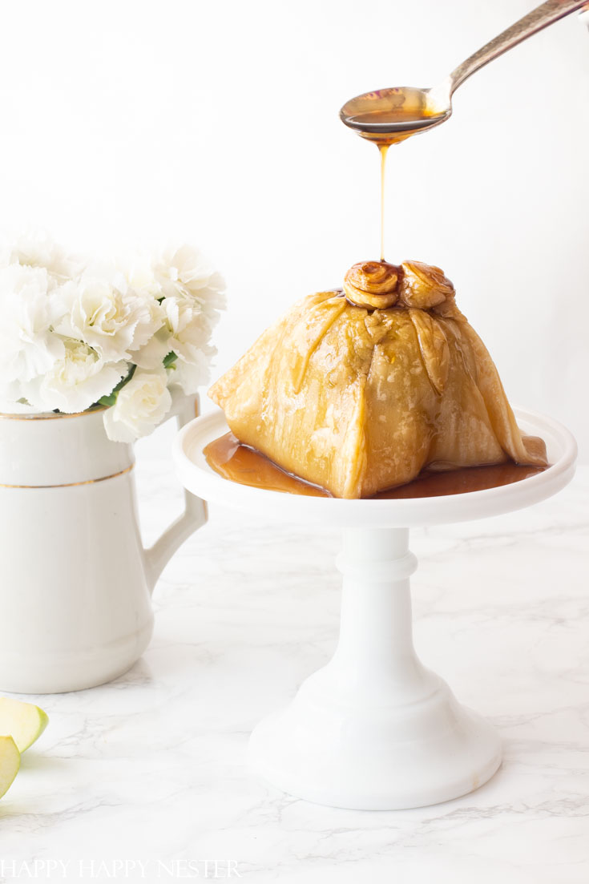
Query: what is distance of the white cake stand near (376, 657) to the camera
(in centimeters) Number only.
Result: 69.4
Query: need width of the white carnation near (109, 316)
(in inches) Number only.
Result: 1.8
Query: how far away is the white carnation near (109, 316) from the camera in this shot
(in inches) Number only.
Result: 27.8
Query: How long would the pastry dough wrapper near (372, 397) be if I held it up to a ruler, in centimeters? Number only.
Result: 13.8
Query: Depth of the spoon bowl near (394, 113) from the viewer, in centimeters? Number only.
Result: 69.0
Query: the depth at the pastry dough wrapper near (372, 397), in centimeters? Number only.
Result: 63.8
